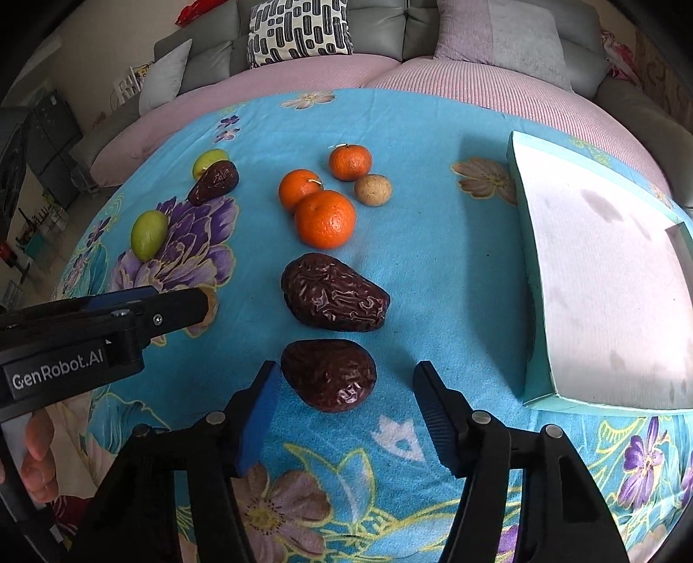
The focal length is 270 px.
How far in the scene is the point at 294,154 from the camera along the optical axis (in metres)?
0.244

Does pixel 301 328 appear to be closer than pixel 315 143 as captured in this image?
Yes

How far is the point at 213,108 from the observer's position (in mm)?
488

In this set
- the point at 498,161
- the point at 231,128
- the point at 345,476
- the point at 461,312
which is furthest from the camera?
the point at 231,128

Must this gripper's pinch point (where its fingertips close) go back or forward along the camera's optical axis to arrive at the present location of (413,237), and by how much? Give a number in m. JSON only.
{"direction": "forward", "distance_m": 0.035}

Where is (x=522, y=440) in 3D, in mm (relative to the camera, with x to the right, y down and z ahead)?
(57, 46, 62)

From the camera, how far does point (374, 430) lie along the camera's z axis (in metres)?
0.112

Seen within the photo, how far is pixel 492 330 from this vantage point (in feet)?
0.415

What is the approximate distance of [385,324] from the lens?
140mm

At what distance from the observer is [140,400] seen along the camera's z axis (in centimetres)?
12.9

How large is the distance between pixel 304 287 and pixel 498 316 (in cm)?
10.6

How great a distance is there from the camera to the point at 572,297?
12.4 centimetres

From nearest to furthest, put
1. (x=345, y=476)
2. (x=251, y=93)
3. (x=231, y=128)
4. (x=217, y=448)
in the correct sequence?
(x=217, y=448), (x=345, y=476), (x=231, y=128), (x=251, y=93)

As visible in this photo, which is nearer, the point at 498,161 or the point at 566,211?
the point at 566,211

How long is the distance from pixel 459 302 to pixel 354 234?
0.081 metres

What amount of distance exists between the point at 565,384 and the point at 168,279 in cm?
28.3

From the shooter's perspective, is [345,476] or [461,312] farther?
[461,312]

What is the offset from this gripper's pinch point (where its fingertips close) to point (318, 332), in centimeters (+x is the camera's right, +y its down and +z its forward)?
(-1.5, -1.8, 1.2)

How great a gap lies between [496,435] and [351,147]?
8.43 inches

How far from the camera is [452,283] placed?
14.4 cm

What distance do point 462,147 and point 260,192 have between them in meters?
0.202

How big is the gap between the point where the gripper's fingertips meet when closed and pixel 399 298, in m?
0.049

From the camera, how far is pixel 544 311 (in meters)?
0.097

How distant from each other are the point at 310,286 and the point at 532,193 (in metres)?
0.198

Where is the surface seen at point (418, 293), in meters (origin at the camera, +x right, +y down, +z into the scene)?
(0.041, -0.002, 0.144)

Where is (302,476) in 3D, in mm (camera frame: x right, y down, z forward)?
(-20, 84, 104)

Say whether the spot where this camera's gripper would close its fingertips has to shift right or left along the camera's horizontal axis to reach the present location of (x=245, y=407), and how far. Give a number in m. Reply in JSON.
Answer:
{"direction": "left", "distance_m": 0.036}
